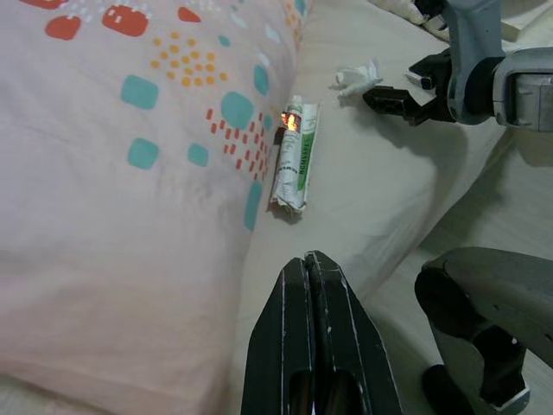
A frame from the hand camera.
Operator: Where along the depth axis is point (465, 280), counting from the camera in centimeters?
Robot: 39.0
Operator: Depth of point (488, 301) from the viewer in centimeters?
Robot: 36.2
Operator: Estimate the camera's range to point (155, 252). [centimeters]
Robot: 20.6
Operator: Find the depth of point (145, 153). [centimeters]
Robot: 22.3
Operator: Depth of point (154, 116) from the viewer in centimeters?
Robot: 23.7
Operator: How far into the scene is point (177, 183), counting from the camera in centimeters?
Robot: 22.6
